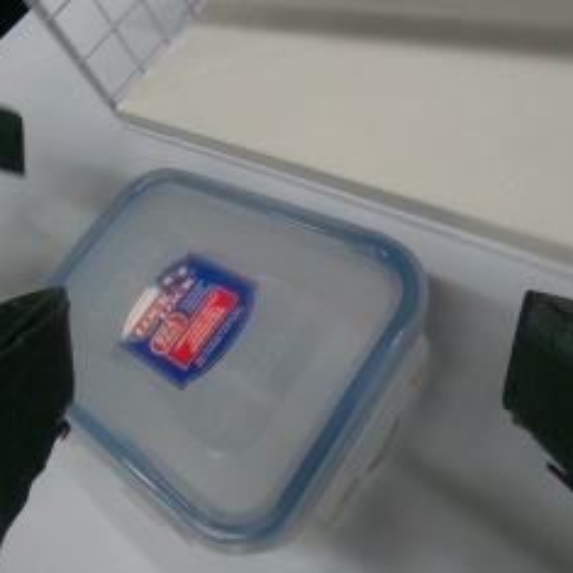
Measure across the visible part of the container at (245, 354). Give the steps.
True size ≈ 9.9 cm
Edges: (169, 524), (277, 200)
Apparent size = √((277 − 169)² + (524 − 200)²) = 342 px
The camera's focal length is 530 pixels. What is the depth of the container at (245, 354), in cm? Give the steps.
Depth = focal length × true size ÷ apparent size = 530 × 9.9 ÷ 342 = 15.3 cm
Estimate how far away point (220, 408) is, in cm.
13.9
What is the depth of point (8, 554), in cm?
20.0
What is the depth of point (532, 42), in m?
0.207
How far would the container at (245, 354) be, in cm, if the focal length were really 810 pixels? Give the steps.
Depth = focal length × true size ÷ apparent size = 810 × 9.9 ÷ 342 = 23.4 cm
